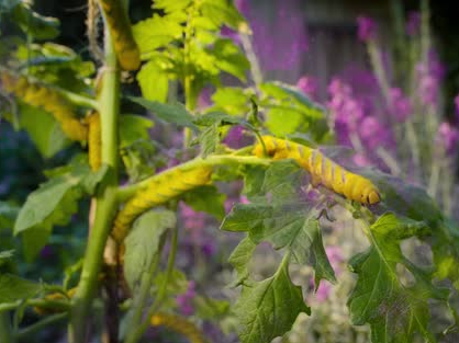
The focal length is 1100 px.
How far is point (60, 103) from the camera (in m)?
0.68
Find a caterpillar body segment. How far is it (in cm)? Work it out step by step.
Position in the image: (321, 169)
Edge pixels: (256, 143), (379, 198)
Apparent size = √((379 − 256)² + (198 − 143)²) = 135 px
Real size ≈ 7.0 cm
Depth = focal length × real size ÷ apparent size = 1100 × 7.0 ÷ 135 = 57.0 cm
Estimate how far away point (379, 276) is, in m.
0.54
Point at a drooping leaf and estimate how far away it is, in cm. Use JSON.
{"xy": [439, 236], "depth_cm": 62.9}
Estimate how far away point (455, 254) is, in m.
0.63
